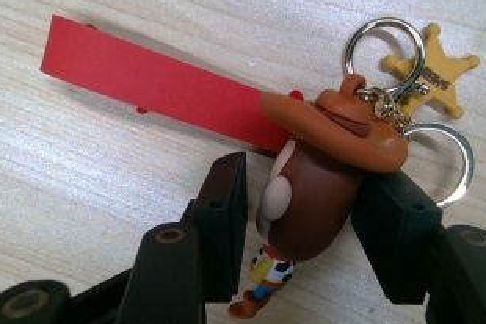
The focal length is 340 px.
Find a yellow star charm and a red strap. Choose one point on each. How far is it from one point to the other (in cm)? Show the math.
Yellow star charm: pixel (444, 69), depth ≈ 10.7 cm
Red strap: pixel (91, 60), depth ≈ 9.0 cm
Gap across the image ≈ 10.2 cm
Depth gap = 10.7 - 9.0 = 1.7 cm
Distance = √(gap across the image² + depth gap²) = √(10.2² + 1.7²) = 10.3 cm
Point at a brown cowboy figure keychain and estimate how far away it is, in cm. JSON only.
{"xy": [350, 130], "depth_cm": 7.6}
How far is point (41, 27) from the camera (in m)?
0.103
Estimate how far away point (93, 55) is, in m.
0.090
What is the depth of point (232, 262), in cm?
7.5
